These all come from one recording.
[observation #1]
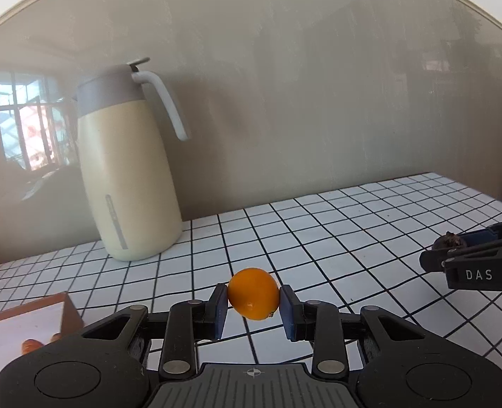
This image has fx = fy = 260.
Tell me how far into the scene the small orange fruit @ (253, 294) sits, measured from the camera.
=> 137 millimetres
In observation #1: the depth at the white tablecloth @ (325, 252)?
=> 314 millimetres
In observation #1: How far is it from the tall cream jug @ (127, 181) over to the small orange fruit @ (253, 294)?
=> 254 millimetres
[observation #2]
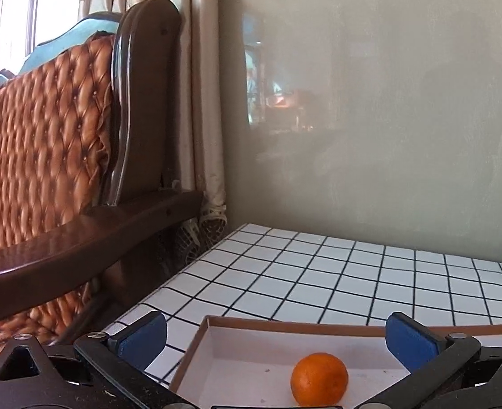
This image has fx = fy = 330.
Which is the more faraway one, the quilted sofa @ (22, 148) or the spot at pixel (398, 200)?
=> the quilted sofa @ (22, 148)
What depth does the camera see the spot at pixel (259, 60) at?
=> 549 millimetres
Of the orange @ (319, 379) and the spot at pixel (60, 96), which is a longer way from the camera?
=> the spot at pixel (60, 96)
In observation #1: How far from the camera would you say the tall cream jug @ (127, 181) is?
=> 316 millimetres
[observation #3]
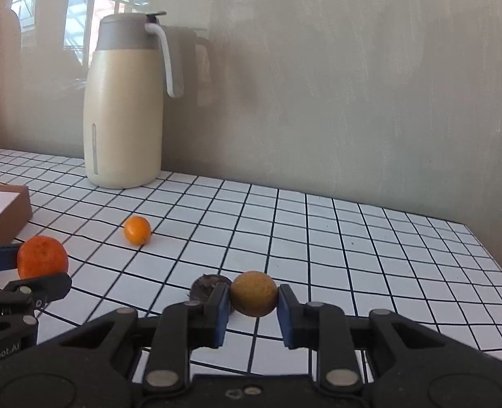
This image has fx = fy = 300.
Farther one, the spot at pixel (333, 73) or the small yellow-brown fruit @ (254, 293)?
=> the spot at pixel (333, 73)
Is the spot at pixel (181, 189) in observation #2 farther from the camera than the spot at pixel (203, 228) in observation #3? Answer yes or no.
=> yes
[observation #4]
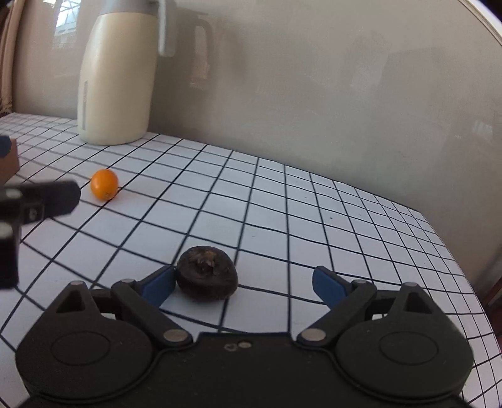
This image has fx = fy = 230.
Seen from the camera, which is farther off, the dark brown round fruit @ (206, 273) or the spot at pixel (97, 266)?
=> the spot at pixel (97, 266)
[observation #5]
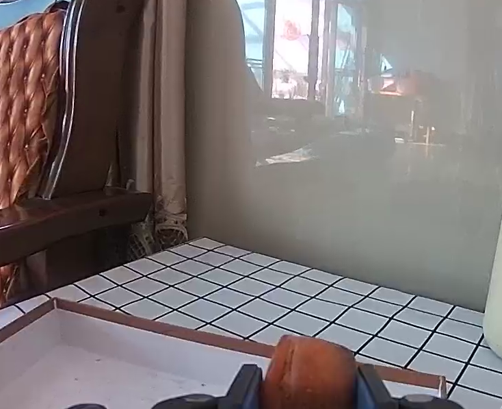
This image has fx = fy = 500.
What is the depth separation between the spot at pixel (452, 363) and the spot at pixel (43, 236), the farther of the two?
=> 193 millimetres
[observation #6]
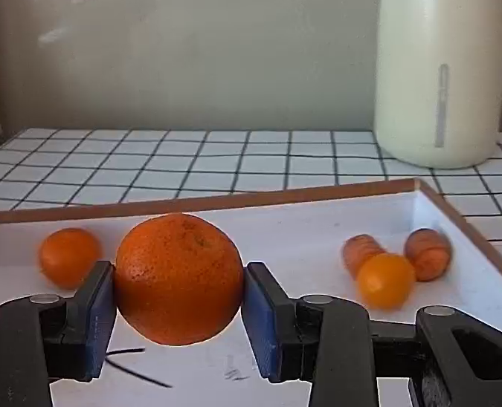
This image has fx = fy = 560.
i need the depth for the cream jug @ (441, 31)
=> 472 millimetres
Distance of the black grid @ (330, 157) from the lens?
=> 565 millimetres
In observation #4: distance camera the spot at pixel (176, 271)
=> 133 millimetres
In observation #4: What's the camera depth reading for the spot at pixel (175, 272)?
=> 133 millimetres
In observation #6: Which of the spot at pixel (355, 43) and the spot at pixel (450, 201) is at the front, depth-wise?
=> the spot at pixel (450, 201)
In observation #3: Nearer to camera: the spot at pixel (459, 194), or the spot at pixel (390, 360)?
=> the spot at pixel (390, 360)
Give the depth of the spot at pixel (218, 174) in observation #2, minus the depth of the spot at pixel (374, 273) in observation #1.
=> 343 millimetres
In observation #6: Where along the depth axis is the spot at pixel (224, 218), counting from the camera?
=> 389 millimetres
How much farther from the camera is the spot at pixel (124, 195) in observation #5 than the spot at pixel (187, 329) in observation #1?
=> 646 millimetres
